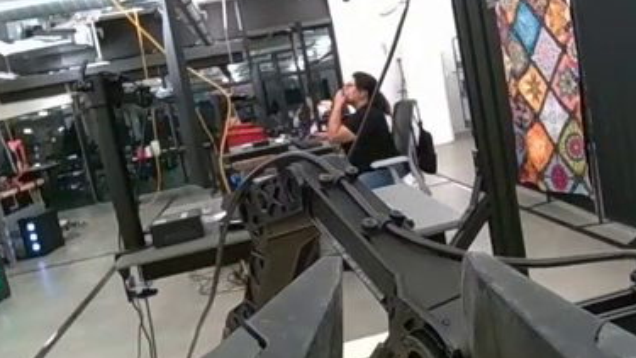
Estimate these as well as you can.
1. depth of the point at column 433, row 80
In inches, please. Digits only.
202.7
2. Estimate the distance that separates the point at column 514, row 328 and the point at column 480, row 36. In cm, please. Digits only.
66.6
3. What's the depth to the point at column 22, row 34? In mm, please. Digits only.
5217
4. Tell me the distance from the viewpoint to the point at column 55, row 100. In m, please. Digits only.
5.347
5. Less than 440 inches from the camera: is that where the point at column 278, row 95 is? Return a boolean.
True
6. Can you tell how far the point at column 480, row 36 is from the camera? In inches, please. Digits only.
27.0
